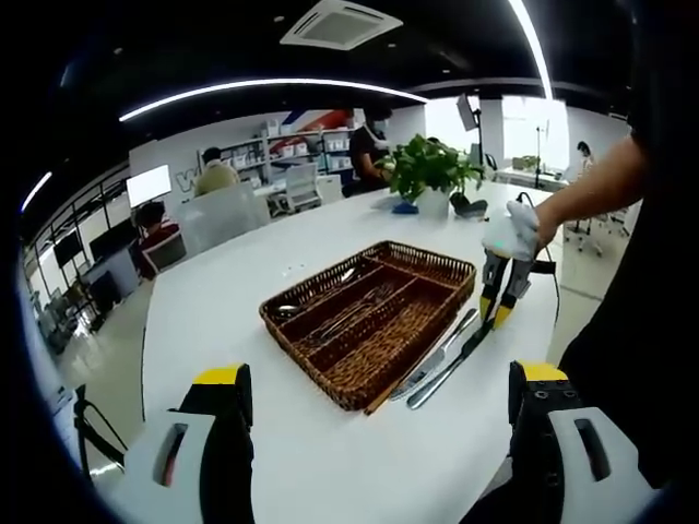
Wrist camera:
Question: Check which of point (x=371, y=145) and point (x=347, y=188) is farther from the camera.
Answer: point (x=347, y=188)

Question: i need the depth for point (x=218, y=250)
Answer: 0.84 meters

Question: which is deeper point (x=224, y=116) or point (x=214, y=189)
Answer: point (x=224, y=116)

Question: What's the depth to point (x=520, y=98)?
Answer: 3.20 meters

